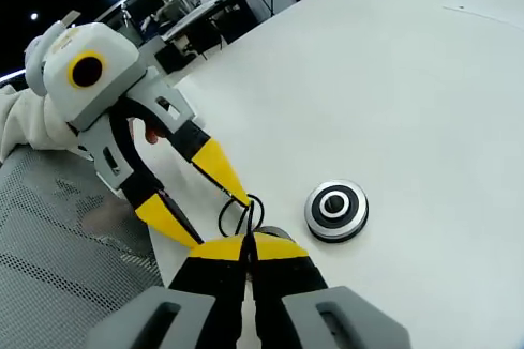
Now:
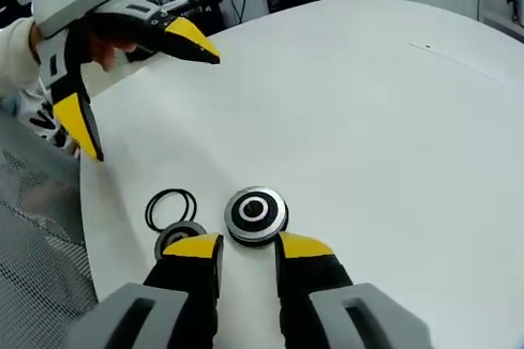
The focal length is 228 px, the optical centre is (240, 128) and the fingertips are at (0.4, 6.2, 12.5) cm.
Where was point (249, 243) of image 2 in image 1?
[333, 240]
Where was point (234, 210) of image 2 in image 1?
[314, 208]
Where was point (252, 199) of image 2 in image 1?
[331, 194]
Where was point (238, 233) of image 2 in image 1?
[320, 231]
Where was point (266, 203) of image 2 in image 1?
[346, 197]
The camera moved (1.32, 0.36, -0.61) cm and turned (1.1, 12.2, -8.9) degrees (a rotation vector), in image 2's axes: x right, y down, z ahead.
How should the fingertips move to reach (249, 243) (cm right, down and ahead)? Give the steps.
Match in image 1: (333, 240)
Lens distortion: too large to triangulate
Depth by eye: about 13.3 cm
Right of the camera: about 0.6 cm
Down from the camera: about 7.4 cm
From the fingertips = (right, down, depth) - fingertips = (0.6, 7.4, 13.3) - (0.4, 6.2, 12.5) = (0.2, 1.2, 0.8) cm
Between the fingers? maybe
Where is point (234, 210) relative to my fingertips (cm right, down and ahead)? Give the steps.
Match in image 1: (314, 208)
Lens distortion: too large to triangulate
Depth by eye: about 14.5 cm
Right of the camera: about -0.4 cm
Down from the camera: about 5.4 cm
From the fingertips = (right, down, depth) - fingertips = (-0.4, 5.4, 14.5) - (0.4, 6.2, 12.5) = (-0.8, -0.8, 2.0) cm
Between the fingers? no
